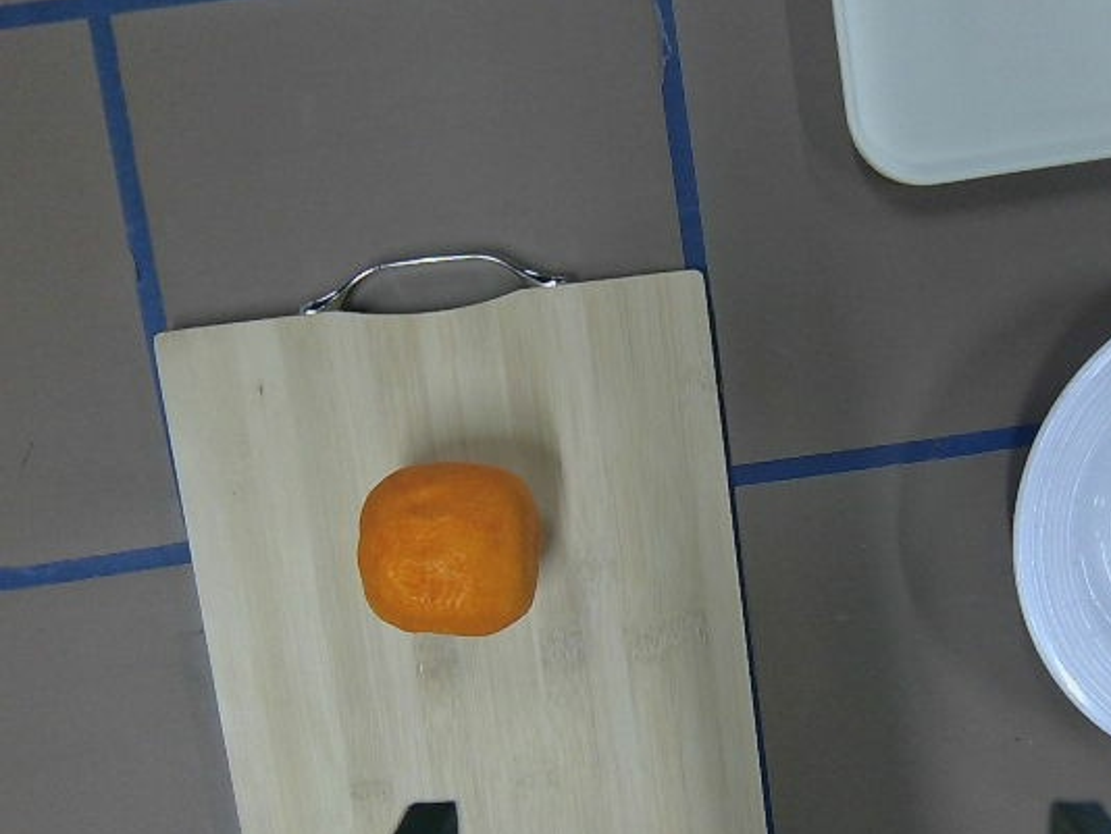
will need to grip the orange, how wide is it
Reply in plain English.
Maybe 6.8 centimetres.
depth check: the orange vs the bamboo cutting board, which is farther
Reply in plain English.
I think the bamboo cutting board.
How far do you reckon the bamboo cutting board seen at (x=585, y=733) is from the orange seen at (x=450, y=531)? Reply in plain English.
About 13.4 centimetres, straight-line.
